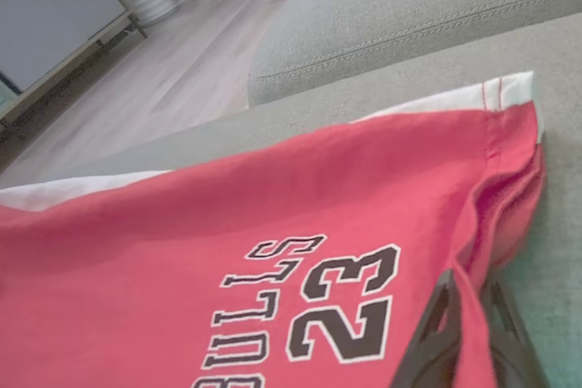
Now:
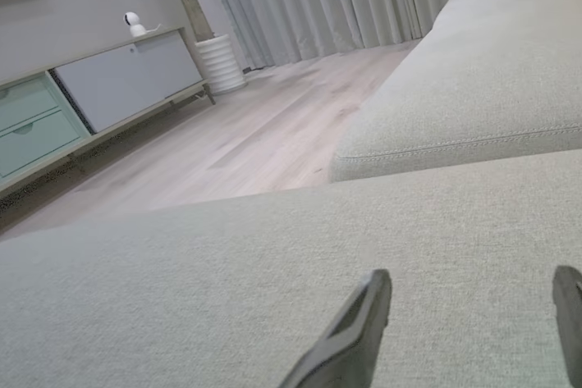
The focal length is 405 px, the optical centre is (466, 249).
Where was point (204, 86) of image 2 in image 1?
[131, 18]
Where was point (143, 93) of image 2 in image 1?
[62, 37]
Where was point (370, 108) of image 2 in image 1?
[285, 9]
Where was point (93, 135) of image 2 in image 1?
[19, 96]
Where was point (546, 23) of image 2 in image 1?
out of view
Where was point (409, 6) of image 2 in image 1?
out of view
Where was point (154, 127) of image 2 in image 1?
[87, 74]
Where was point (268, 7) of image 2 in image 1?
out of view
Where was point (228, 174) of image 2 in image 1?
[171, 116]
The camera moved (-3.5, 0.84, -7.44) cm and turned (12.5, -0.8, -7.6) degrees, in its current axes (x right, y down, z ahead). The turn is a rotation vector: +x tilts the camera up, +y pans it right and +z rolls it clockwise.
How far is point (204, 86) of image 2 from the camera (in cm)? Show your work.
In image 1: (131, 18)
Lens distortion: too large to triangulate
Depth ≈ 262.8 cm
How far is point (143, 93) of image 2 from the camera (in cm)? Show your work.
In image 1: (62, 37)
Lens distortion: too large to triangulate
Depth ≈ 216.6 cm
